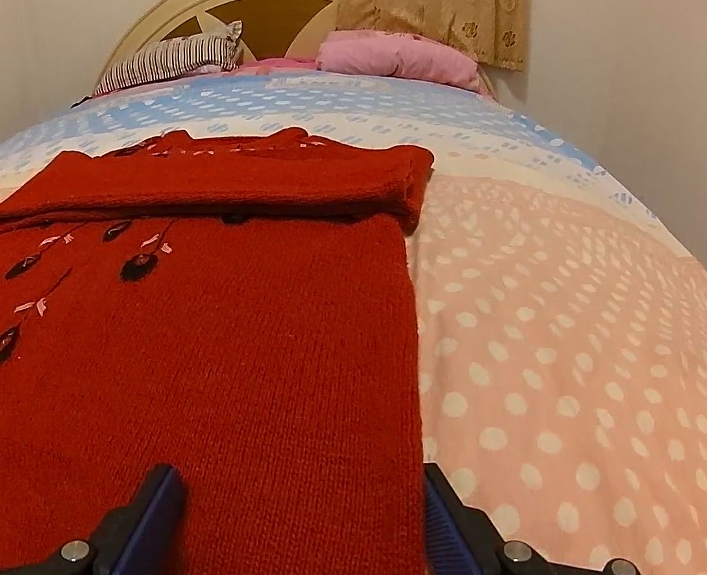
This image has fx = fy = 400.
- Depth check: which is nearer the camera, the spot at pixel (425, 80) or the spot at pixel (118, 406)?
- The spot at pixel (118, 406) is closest.
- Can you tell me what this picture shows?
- A red knitted sweater with dark flower-like decorations lies partly folded on a bed with polka-dot bedding, with pillows and a headboard at the far end and gripper fingers in the foreground.
- Determine the distance from the dotted quilt located at (582, 340) to the spot at pixel (237, 572). Roughly is fine.
- ~177 mm
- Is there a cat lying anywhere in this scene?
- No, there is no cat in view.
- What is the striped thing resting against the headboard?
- A pillow
